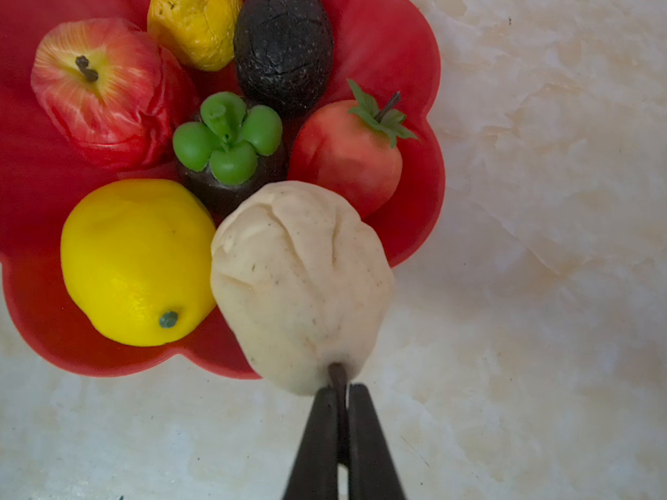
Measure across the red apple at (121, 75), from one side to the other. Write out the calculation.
Real size ≈ 6.0 cm
Edges: (65, 136), (155, 40)
Size in the image = √((155 − 65)² + (136 − 40)²) = 132 px
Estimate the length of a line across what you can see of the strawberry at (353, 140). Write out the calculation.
Real size ≈ 5.3 cm
Edges: (309, 117), (401, 166)
Size in the image = √((401 − 309)² + (166 − 117)²) = 104 px
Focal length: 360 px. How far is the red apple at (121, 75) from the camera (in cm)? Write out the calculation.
Depth = focal length × real size / size in the image = 360 × 6.0 / 132 = 16.4 cm
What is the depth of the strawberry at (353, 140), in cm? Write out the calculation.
Depth = focal length × real size / size in the image = 360 × 5.3 / 104 = 18.3 cm
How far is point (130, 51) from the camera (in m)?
0.17
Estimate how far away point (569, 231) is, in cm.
24.4
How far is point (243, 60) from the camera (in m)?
0.20
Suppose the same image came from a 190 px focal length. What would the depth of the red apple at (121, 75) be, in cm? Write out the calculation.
Depth = focal length × real size / size in the image = 190 × 6.0 / 132 = 8.6 cm
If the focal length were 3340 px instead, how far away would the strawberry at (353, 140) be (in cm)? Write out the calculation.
Depth = focal length × real size / size in the image = 3340 × 5.3 / 104 = 170.2 cm
